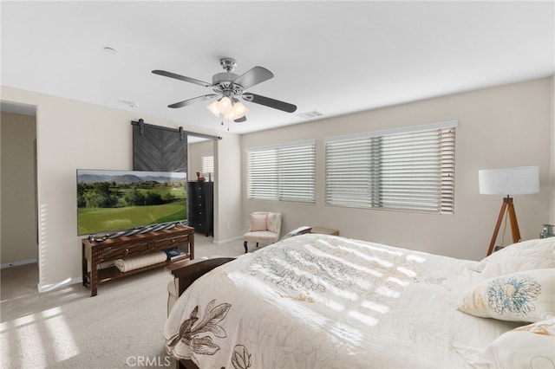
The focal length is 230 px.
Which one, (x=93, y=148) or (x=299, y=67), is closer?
(x=299, y=67)

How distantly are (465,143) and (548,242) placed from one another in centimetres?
202

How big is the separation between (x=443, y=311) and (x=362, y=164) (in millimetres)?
2849

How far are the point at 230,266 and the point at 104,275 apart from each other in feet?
7.77

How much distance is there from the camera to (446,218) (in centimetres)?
313

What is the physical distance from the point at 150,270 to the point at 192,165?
4.01 metres

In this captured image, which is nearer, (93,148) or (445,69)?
(445,69)

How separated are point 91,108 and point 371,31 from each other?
370 cm

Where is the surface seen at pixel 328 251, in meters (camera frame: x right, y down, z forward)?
(0.48, 0.63, 2.19)

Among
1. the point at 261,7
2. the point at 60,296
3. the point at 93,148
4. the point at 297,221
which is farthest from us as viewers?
the point at 297,221

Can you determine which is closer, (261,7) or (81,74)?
(261,7)

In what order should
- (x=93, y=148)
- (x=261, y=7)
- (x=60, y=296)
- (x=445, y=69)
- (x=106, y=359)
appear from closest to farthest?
(x=261, y=7), (x=106, y=359), (x=445, y=69), (x=60, y=296), (x=93, y=148)

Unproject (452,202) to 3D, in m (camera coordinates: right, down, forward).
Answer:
(2.31, 0.24, 3.10)

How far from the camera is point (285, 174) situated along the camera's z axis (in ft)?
15.9

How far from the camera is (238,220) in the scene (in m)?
5.49

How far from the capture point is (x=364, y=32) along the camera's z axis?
5.74ft

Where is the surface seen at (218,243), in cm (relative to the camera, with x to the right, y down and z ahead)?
(-127, 127, 502)

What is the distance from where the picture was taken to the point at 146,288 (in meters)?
3.08

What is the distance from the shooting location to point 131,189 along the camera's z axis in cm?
341

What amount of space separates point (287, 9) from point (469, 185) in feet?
9.87

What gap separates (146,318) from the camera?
2402mm

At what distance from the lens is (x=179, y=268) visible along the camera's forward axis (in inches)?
68.7

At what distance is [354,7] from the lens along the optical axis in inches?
58.9
